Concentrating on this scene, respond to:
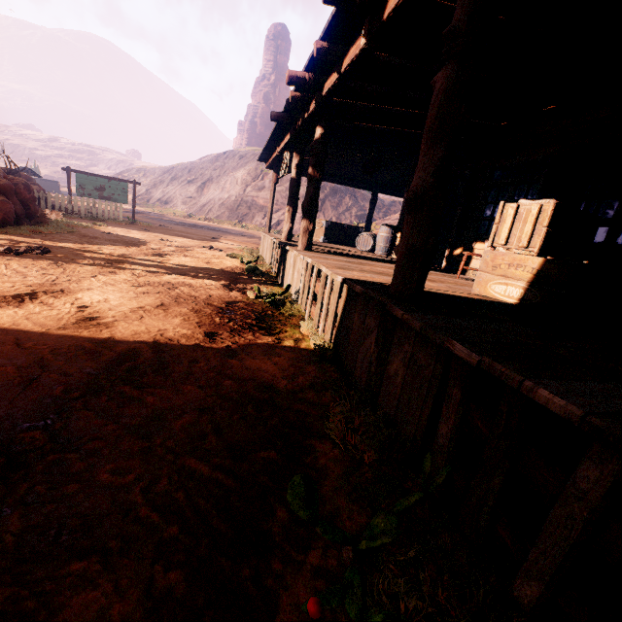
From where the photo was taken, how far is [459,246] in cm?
735

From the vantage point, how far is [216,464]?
1.86 metres

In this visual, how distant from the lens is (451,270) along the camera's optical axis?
296 inches

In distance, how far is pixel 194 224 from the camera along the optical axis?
28922mm

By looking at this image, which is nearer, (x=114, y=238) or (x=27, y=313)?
(x=27, y=313)

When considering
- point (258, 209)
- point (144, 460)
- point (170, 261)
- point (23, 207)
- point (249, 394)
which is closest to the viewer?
point (144, 460)

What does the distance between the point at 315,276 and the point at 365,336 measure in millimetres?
2008

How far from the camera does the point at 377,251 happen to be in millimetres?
10328

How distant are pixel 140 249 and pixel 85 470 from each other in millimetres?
8923

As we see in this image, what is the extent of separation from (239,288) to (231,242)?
1074cm

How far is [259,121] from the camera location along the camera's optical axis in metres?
71.1

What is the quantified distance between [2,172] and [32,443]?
37.3ft

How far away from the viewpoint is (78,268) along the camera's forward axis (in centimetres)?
590

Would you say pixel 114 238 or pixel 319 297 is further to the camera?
pixel 114 238

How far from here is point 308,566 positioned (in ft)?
4.60

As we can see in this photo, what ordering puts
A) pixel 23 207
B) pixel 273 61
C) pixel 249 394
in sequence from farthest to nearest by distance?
1. pixel 273 61
2. pixel 23 207
3. pixel 249 394

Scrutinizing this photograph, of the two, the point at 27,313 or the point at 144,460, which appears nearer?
the point at 144,460

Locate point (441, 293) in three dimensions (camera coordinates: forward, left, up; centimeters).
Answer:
(351, -147, 19)

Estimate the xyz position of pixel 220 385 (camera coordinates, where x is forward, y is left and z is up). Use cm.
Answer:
(274, 80, -65)

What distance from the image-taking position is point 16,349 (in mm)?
2752

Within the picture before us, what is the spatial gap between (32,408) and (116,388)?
0.49 metres

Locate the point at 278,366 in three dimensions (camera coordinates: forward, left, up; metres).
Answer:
(3.22, 0.34, -0.58)

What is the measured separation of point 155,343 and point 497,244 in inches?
172
